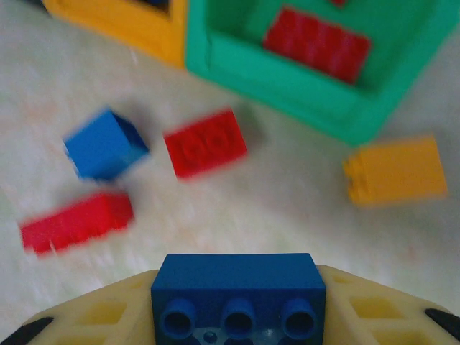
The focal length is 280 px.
- If a ripple spread out evenly in all directions from the camera, which object would it pass second, the blue lego located at (264, 298) or the yellow lego located at (401, 170)?
- the yellow lego
- Which image direction, right or left, takes a centred tool away from the yellow lego located at (401, 170)?
- left
- Viewed upside down, would the red lego located at (210, 143) look lower in the photo than the blue lego located at (264, 298)?
- yes
- After rotating the image a quarter turn to the left, would the yellow lego located at (401, 170) sit above or below the blue lego located at (264, 298)?
- above
- Which of the yellow lego located at (401, 170) or the blue lego located at (264, 298) would a wiper moving downward from the image's top border reach sooner?
- the yellow lego
